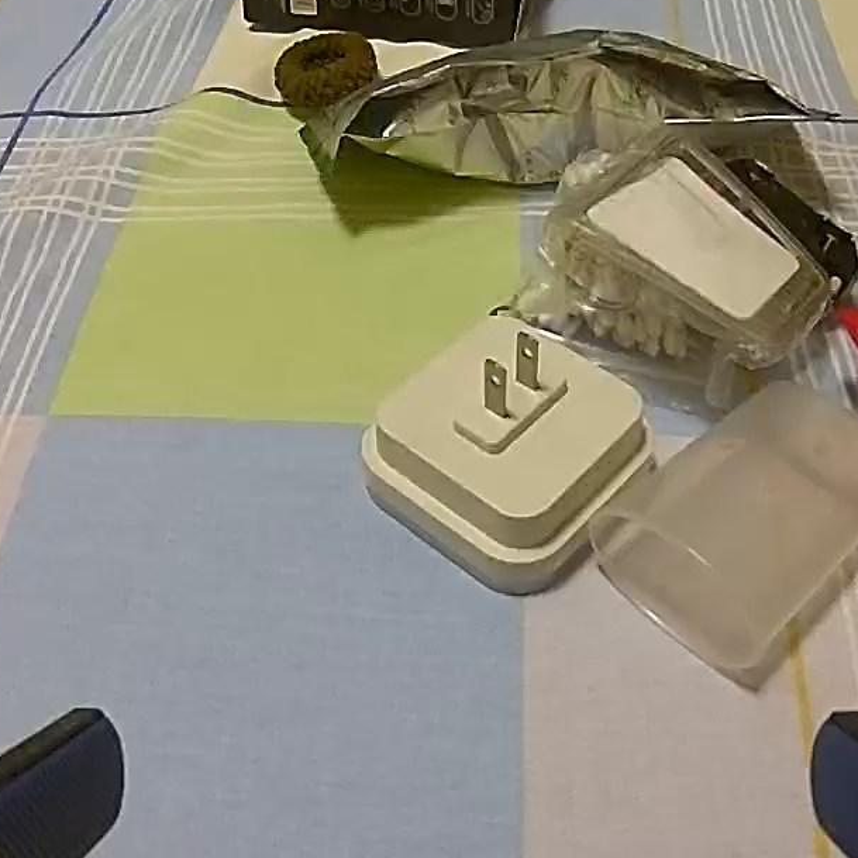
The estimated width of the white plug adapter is 0.060 m.
